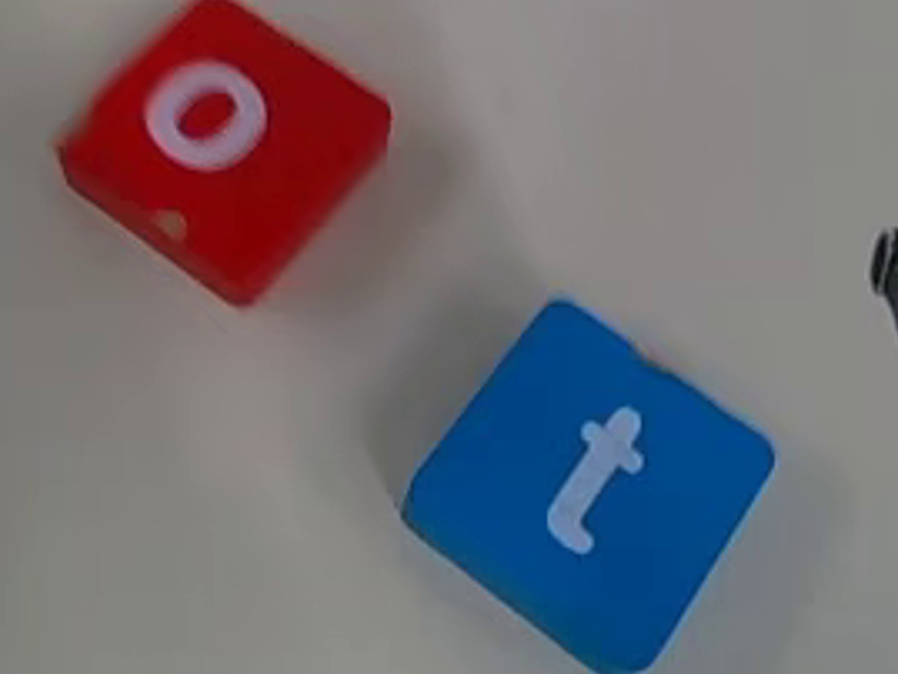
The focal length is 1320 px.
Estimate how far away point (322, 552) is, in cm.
15.2
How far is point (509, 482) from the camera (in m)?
0.147
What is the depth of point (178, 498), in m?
0.153
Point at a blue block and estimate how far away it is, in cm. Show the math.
Pixel: (592, 488)
Edges: (468, 406), (706, 572)
Size in the image = √((706 − 468)² + (572 − 406)²) = 290 px
Actual size ≈ 3.1 cm
Distance from the camera = focal length × actual size ÷ size in the image = 1320 × 3.1 ÷ 290 = 14.1 cm
